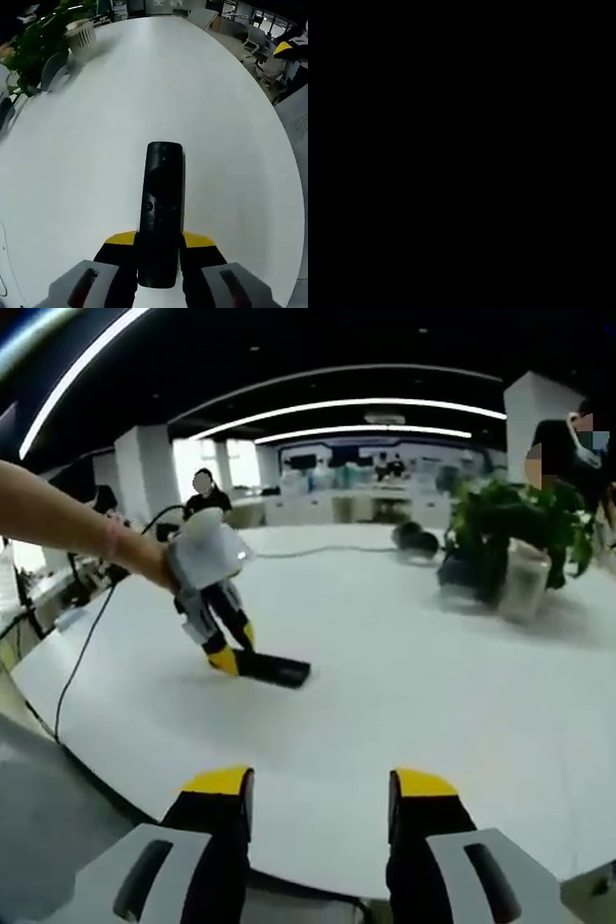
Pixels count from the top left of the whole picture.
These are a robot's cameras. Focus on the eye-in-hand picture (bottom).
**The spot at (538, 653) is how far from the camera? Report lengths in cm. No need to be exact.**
31 cm

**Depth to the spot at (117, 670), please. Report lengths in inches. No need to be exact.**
15 in

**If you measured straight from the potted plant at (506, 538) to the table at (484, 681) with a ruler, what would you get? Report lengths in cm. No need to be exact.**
28 cm

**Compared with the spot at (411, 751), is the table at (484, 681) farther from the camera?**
Yes

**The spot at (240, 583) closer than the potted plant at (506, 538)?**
No

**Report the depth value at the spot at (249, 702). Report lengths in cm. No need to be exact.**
30 cm

